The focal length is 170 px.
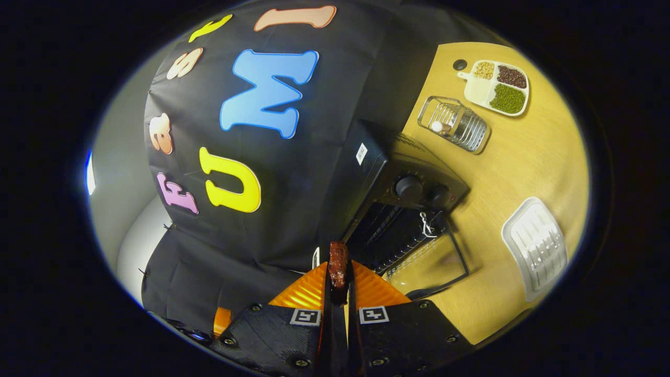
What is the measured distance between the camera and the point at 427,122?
0.357 m

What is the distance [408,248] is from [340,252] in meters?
0.261

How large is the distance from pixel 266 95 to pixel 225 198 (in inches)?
20.00

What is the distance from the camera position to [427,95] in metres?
0.345

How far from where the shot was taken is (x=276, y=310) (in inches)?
2.37

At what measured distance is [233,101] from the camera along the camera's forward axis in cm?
38.2

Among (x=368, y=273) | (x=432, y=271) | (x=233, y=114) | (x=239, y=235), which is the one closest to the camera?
(x=368, y=273)

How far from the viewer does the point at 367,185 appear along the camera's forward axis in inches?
8.66

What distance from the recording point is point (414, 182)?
0.626 ft

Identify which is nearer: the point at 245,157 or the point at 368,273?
the point at 368,273

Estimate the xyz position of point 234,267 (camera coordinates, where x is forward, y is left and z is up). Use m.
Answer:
(0.792, 0.626, -0.528)

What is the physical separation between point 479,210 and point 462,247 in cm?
8.2

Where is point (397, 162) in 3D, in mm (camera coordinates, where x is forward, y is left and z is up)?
(181, -70, 39)

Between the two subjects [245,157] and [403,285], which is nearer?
[403,285]

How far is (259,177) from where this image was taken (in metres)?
0.569

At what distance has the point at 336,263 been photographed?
10.7 cm

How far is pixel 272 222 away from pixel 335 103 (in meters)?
0.600
